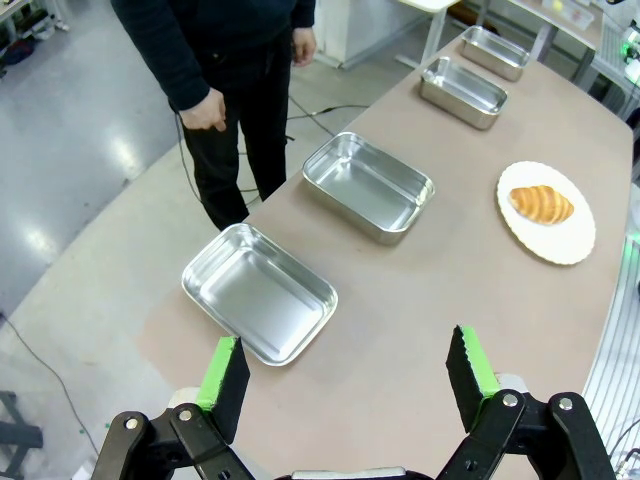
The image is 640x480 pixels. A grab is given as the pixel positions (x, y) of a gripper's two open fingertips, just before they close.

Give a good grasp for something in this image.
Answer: [[213, 234], [248, 255]]

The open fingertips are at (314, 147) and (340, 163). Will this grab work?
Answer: Yes

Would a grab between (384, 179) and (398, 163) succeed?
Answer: Yes

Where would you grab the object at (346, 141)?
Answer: [[394, 219], [420, 238]]

